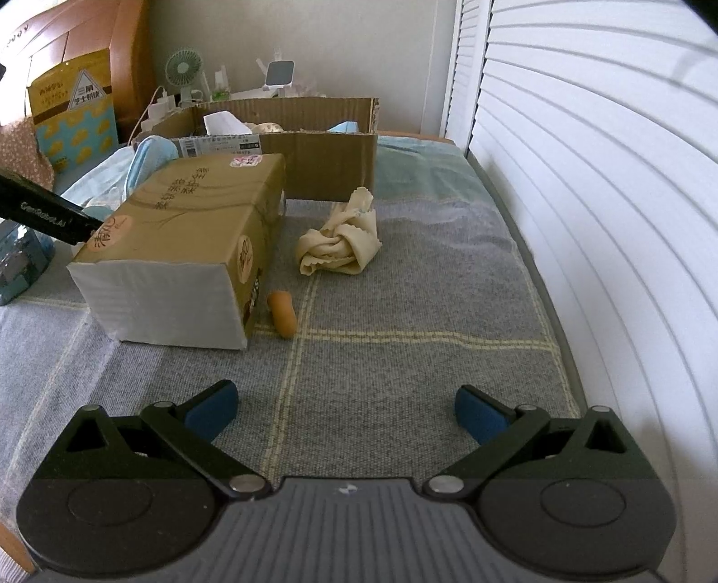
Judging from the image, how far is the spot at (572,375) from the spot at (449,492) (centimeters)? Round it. 16 centimeters.
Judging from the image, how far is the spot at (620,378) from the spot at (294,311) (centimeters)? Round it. 19 centimeters.
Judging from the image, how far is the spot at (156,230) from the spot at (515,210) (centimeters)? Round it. 30 centimeters.
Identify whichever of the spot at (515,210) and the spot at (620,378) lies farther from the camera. The spot at (515,210).
